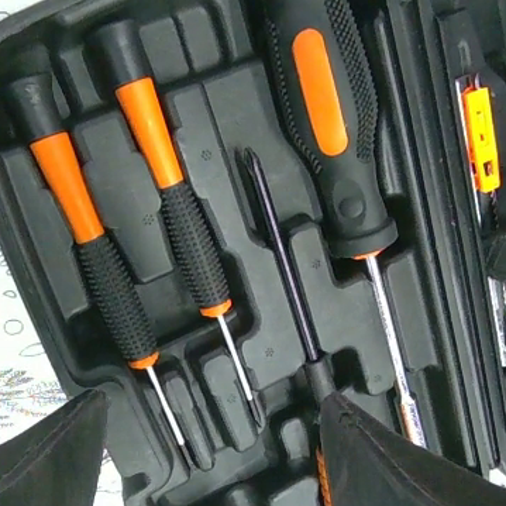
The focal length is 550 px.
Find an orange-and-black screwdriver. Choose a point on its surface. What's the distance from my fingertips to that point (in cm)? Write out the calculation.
Where the fingertips would meet: pixel (210, 402), depth ≈ 14.9 cm
Orange-and-black screwdriver: pixel (28, 95), depth ≈ 15.0 cm
Ahead = object depth - fingertip depth = 15.0 - 14.9 = 0.1 cm
Right of the fingertips ≈ -5.0 cm
Down from the fingertips ≈ -8.5 cm
Total distance = √(ahead² + right² + down²) = √(0.1² + (-5.0)² + (-8.5)²) = 9.9 cm
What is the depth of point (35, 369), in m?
0.198
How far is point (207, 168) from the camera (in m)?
0.176
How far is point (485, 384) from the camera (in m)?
0.235
